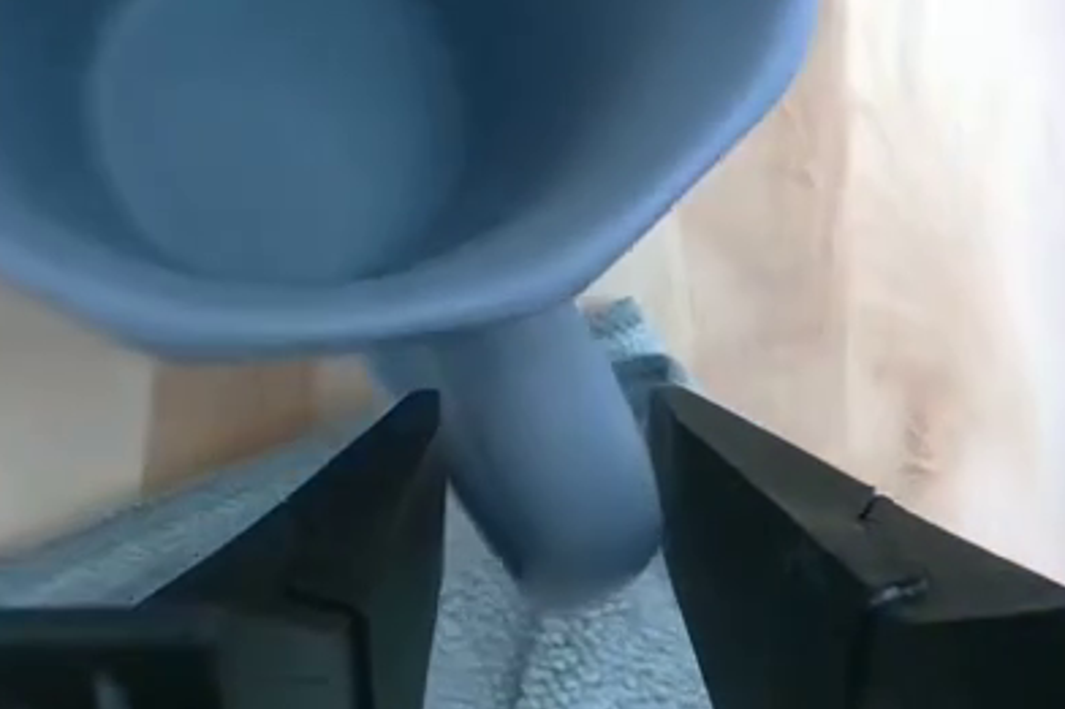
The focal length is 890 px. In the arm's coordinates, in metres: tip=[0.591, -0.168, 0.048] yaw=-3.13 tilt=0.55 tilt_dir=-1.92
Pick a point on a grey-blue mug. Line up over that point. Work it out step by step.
Grey-blue mug: at (281, 50)
Where the gripper would land: (548, 417)
Gap right in the image ≈ -0.034 m
Gap up in the image ≈ 0.065 m
Image right, in the arm's axes = (cos(yaw), sin(yaw)) = (cos(-3.13), sin(-3.13)) = (-1.000, -0.012)
Image up, in the arm's axes = (-sin(yaw), cos(yaw)) = (0.012, -1.000)
Move = gap right × image right + gap up × image up = -0.034 × (-1.000, -0.012) + 0.065 × (0.012, -1.000) = (0.035, -0.065) m
New position = tip + move = (0.591, -0.168) + (0.035, -0.065) = (0.626, -0.233) m
Length of the move = √(0.035² + (-0.065)²) = 0.074 m
Lined up before the move (within 0.02 m)? 0.074 ≥ 0.02, so no
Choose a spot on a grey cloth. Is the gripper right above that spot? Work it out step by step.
Grey cloth: at (571, 680)
Where the gripper would land: (548, 417)
Gap right in the image ≈ 0.015 m
Gap up in the image ≈ -0.042 m
Image right, in the arm's axes = (cos(yaw), sin(yaw)) = (cos(-3.13), sin(-3.13)) = (-1.000, -0.012)
Image up, in the arm's axes = (-sin(yaw), cos(yaw)) = (0.012, -1.000)
Move = gap right × image right + gap up × image up = 0.015 × (-1.000, -0.012) + (-0.042) × (0.012, -1.000) = (-0.016, 0.042) m
New position = tip + move = (0.591, -0.168) + (-0.016, 0.042) = (0.575, -0.126) m
Length of the move = √((-0.016)² + 0.042²) = 0.045 m
Lined up (within 0.02 m)? 0.045 ≥ 0.02, so no
